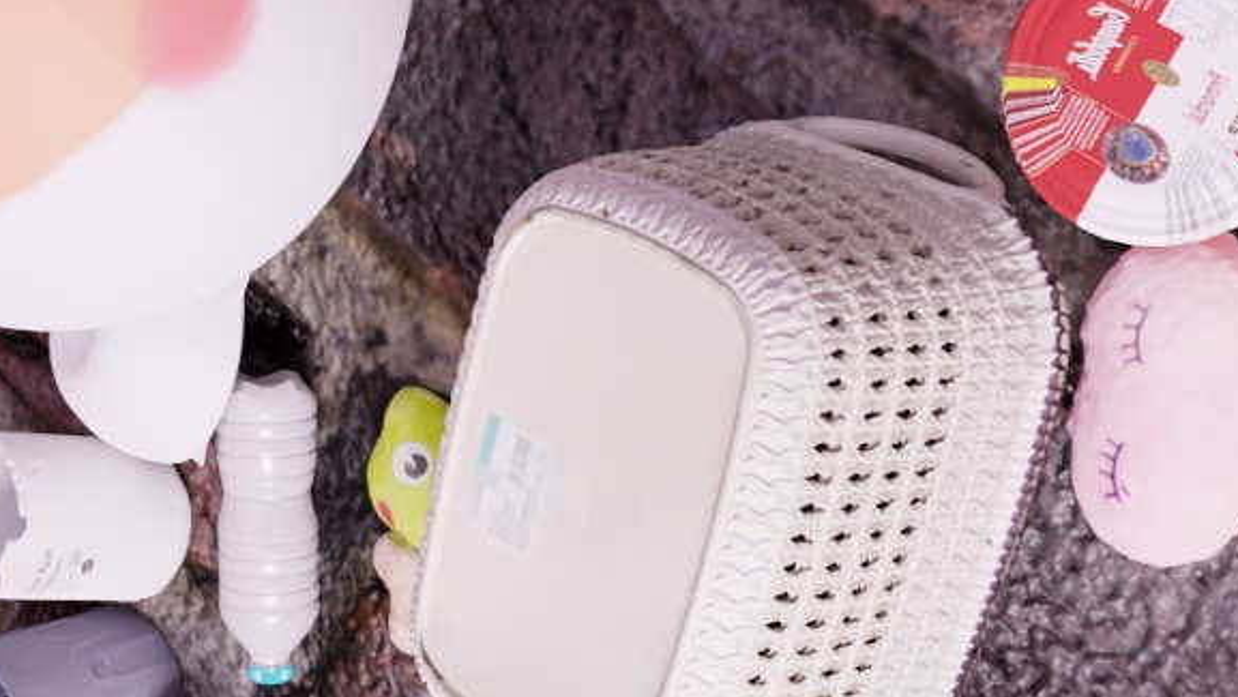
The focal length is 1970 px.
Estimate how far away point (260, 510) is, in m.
0.84
